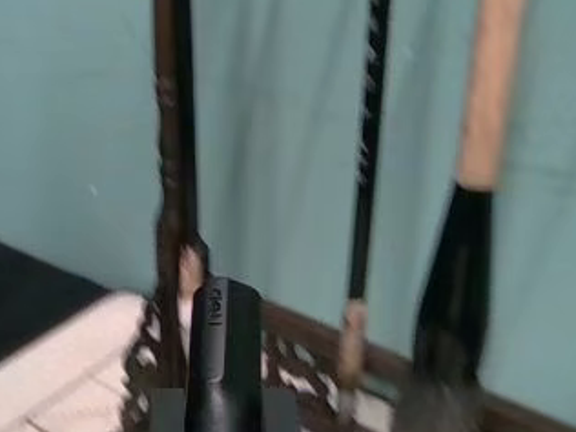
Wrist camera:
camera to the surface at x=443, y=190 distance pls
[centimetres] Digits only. 38.2
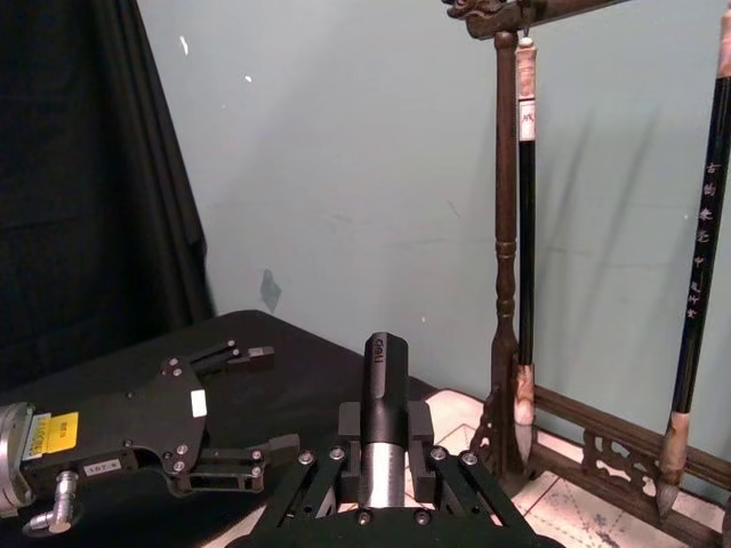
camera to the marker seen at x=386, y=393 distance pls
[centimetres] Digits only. 16.2
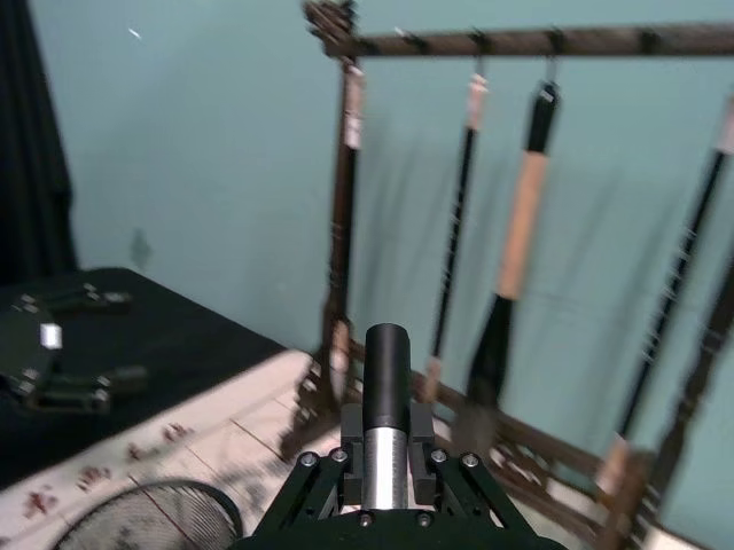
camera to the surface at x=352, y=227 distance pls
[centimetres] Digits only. 33.2
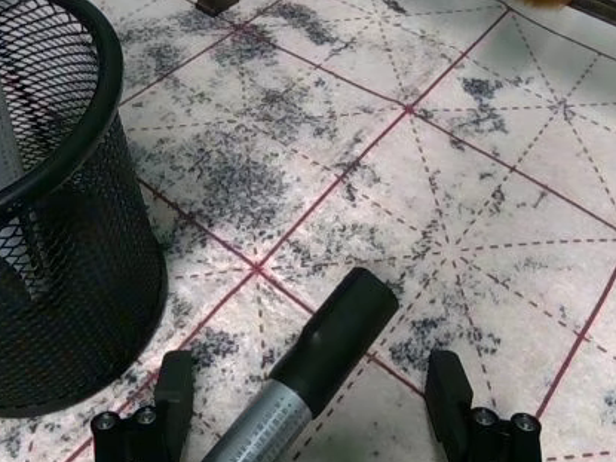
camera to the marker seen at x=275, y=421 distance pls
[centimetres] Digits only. 16.5
